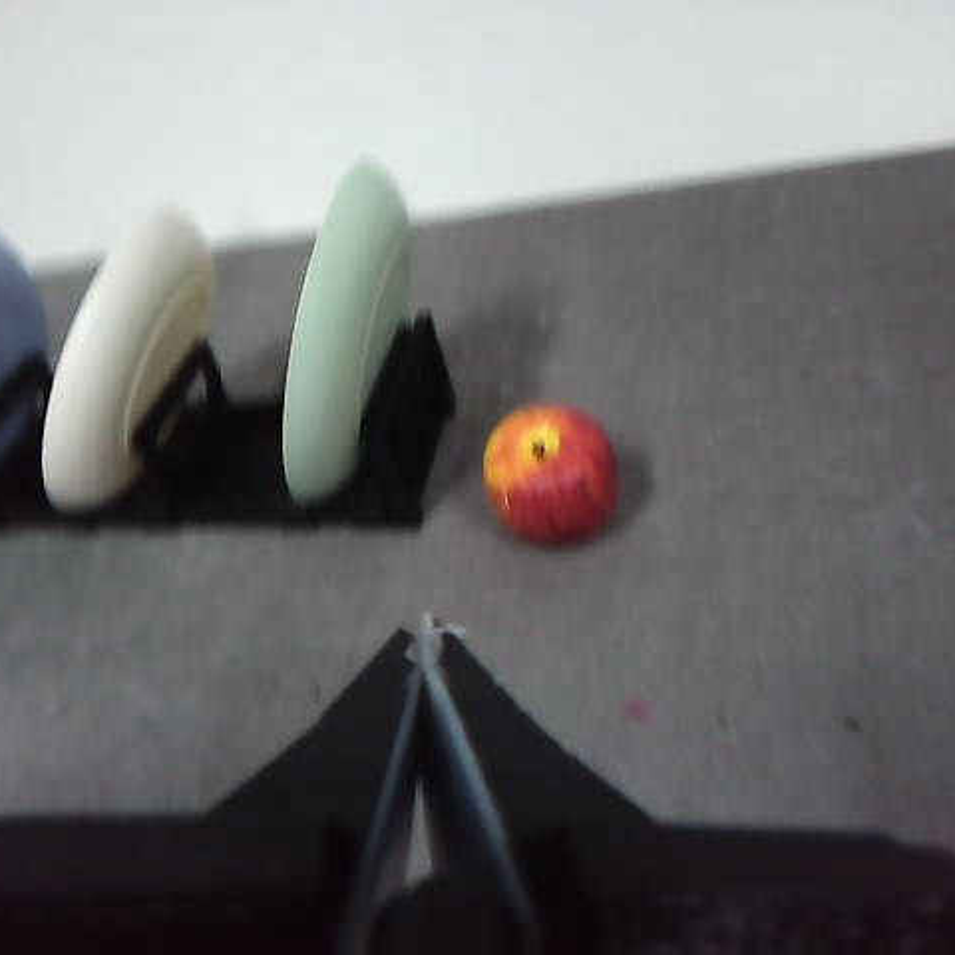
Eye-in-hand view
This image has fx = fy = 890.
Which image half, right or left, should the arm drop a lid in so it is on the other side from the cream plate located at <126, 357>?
right
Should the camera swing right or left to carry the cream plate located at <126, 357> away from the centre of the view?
right
